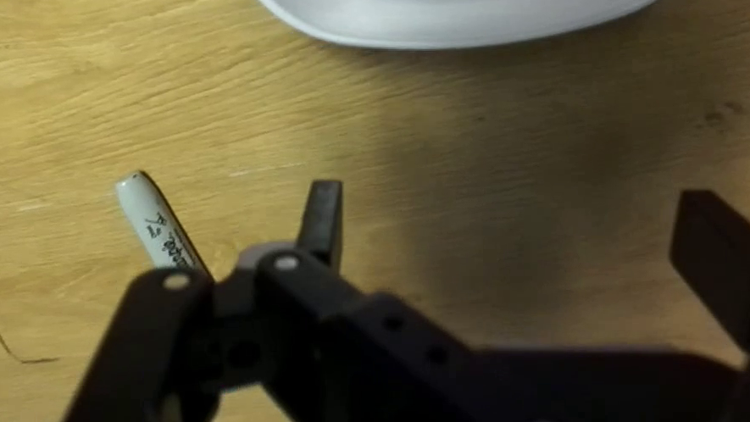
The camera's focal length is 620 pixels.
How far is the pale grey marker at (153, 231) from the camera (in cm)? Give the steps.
True span ≈ 2.1 cm
Endpoints: (140, 239), (176, 218)
Span in the image = sqrt((176 - 140)^2 + (239 - 218)^2) = 42 px
Distance from the camera = focal length * true span / span in the image = 620 * 2.1 / 42 = 31.0 cm
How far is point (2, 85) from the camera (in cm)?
30.5
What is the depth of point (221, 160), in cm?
31.8
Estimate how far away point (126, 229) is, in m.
0.341
